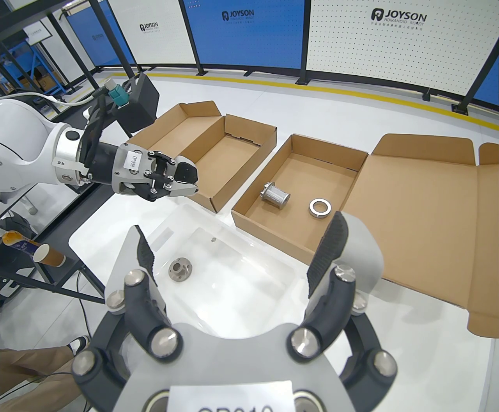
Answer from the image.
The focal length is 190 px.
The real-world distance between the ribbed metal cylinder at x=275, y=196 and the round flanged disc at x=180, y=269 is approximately 26.7 cm.
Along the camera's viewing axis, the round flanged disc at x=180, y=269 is 41.9 cm out.
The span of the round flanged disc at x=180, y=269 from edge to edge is 5.2 cm.
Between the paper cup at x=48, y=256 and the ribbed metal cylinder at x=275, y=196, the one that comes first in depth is the ribbed metal cylinder.
